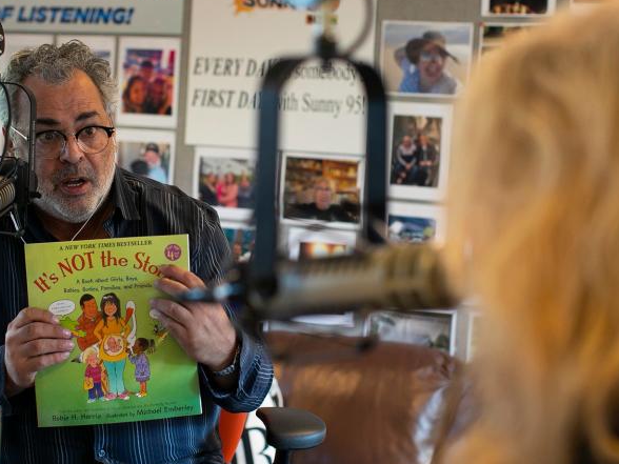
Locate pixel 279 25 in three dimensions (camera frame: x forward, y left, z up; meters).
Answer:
(3.42, 0.11, 0.73)

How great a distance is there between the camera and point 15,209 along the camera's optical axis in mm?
1647

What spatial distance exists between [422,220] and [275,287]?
2.52 metres

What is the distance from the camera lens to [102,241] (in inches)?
72.2

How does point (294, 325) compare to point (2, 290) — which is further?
point (2, 290)

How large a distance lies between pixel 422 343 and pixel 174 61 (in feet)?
4.41

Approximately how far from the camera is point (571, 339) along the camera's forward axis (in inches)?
30.0

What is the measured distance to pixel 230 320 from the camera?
6.36 feet

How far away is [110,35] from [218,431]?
1.84m

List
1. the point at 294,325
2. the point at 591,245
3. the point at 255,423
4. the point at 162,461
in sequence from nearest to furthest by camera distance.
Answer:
the point at 591,245 → the point at 294,325 → the point at 162,461 → the point at 255,423

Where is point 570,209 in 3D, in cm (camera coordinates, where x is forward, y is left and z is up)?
(77, -21, 2)

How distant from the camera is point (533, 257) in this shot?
76 cm

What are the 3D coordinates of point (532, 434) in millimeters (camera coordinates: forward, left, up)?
(778, -177, -160)

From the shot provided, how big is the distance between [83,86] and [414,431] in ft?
5.13

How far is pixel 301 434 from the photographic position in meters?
2.21

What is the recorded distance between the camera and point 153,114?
3547mm

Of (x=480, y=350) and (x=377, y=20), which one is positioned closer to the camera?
(x=480, y=350)

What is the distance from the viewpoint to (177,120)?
3.52m

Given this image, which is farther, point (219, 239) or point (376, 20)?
point (376, 20)

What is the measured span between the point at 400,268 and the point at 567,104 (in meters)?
0.19

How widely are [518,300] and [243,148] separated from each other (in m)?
2.75

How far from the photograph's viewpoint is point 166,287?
183cm

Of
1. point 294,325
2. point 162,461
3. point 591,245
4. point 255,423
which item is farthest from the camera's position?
point 255,423
